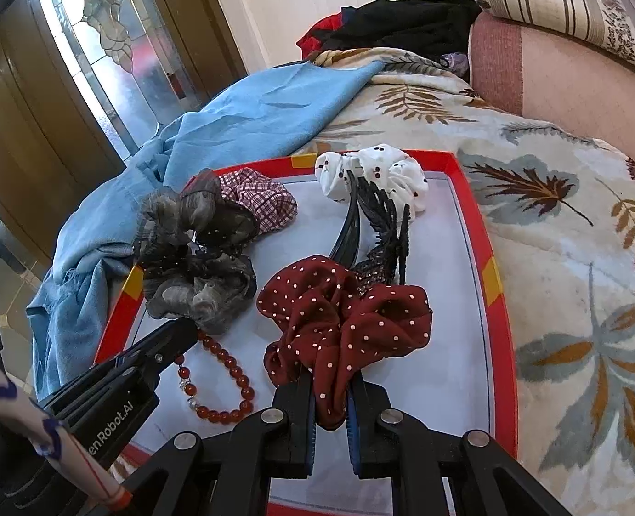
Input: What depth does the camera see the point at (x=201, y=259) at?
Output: That's 0.166m.
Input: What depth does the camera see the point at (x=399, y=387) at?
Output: That's 0.131m.
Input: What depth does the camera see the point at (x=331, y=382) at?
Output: That's 0.089m.
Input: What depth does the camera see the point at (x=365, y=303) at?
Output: That's 0.112m.
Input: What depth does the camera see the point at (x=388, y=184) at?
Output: That's 0.186m.
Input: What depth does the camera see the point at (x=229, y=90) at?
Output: That's 0.546m.
